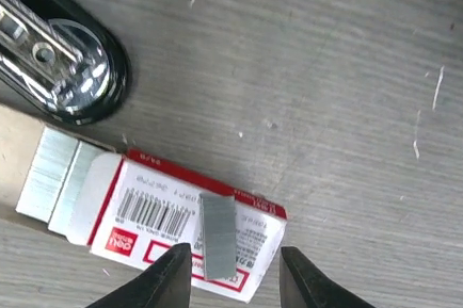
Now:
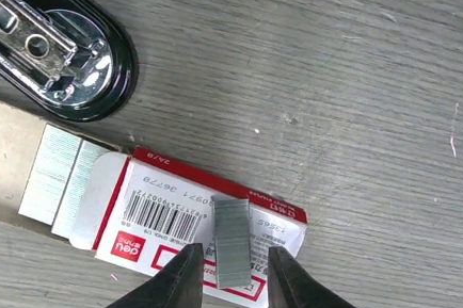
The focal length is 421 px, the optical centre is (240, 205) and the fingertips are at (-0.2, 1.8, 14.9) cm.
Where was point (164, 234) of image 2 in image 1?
[156, 230]
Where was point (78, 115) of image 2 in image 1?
[74, 119]
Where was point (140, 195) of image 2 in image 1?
[133, 193]
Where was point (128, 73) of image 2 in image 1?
[123, 80]
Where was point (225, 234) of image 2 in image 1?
[212, 229]
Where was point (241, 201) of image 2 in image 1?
[227, 199]
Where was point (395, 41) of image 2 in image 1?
[364, 54]
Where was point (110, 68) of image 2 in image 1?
[107, 76]
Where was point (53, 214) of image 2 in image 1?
[50, 212]
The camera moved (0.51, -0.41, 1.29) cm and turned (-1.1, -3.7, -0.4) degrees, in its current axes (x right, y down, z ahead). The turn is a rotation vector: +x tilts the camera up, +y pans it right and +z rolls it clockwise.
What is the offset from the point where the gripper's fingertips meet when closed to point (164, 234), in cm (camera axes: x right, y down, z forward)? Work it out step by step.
Match in image 1: (156, 230)
Lens distortion: small
Without the rotation = (156, 230) rotated by (1.1, 3.7, 0.4) degrees = (184, 221)
Shift in x = 184 - 164 = 20 px
Pixels from centre = 184 - 240 = -56 px
Depth = (focal length * move right - pixels from centre * move ahead) / shift = (421 * 0.51 - (-56) * 1.29) / 20 = (214.71 - (-72.24)) / 20 = 286.95 / 20 = 14.3 cm
Right of the camera = (x - centre x) * depth / focal length = (164 - 240) * 14.3 / 421 = -2.6 cm
Down from the camera = (y - centre y) * depth / focal length = (234 - 205) * 14.3 / 421 = 1.0 cm
From the fingertips = (right, down, depth) - fingertips = (-2.6, 1.0, 14.3) - (-0.2, 1.8, 14.9) = (-2.4, -0.8, -0.6) cm
Is that point where the fingertips would close? maybe
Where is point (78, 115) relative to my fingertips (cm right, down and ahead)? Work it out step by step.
Match in image 1: (74, 119)
Lens distortion: small
Without the rotation = (74, 119) rotated by (1.1, 3.7, 0.4) degrees = (105, 112)
Shift in x = 105 - 78 = 27 px
Pixels from centre = 105 - 240 = -135 px
Depth = (focal length * move right - pixels from centre * move ahead) / shift = (421 * 0.51 - (-135) * 1.29) / 27 = (214.71 - (-174.15)) / 27 = 388.86 / 27 = 14.4 cm
Right of the camera = (x - centre x) * depth / focal length = (78 - 240) * 14.4 / 421 = -5.5 cm
Down from the camera = (y - centre y) * depth / focal length = (115 - 205) * 14.4 / 421 = -3.1 cm
From the fingertips = (right, down, depth) - fingertips = (-5.5, -3.1, 14.4) - (-0.2, 1.8, 14.9) = (-5.3, -4.9, -0.5) cm
Is that point where the fingertips would close? no
